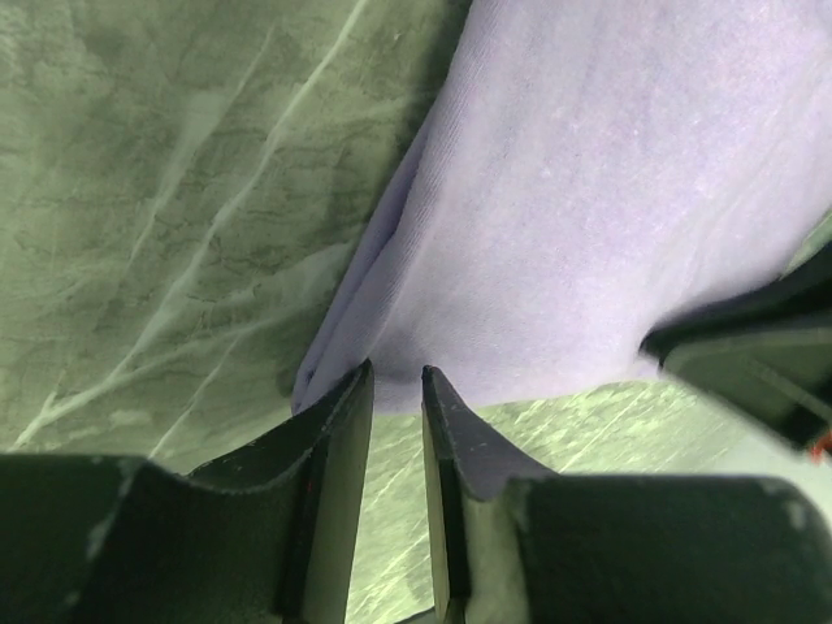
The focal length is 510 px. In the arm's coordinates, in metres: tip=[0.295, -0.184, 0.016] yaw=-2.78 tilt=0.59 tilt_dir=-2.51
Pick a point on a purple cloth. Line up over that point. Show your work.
Purple cloth: at (616, 168)
Going straight down, the gripper lands at: (382, 360)
Gap right in the image ≈ 0.079 m
Gap up in the image ≈ 0.044 m
Image right, in the arm's axes = (cos(yaw), sin(yaw)) = (cos(-2.78), sin(-2.78)) = (-0.935, -0.354)
Image up, in the arm's axes = (-sin(yaw), cos(yaw)) = (0.354, -0.935)
Move = gap right × image right + gap up × image up = 0.079 × (-0.935, -0.354) + 0.044 × (0.354, -0.935) = (-0.058, -0.069) m
Target = tip + move = (0.295, -0.184) + (-0.058, -0.069) = (0.237, -0.253) m
Distance to move = √((-0.058)² + (-0.069)²) = 0.090 m
Lined up to begin with (within 0.02 m)? 0.090 ≥ 0.02, so no
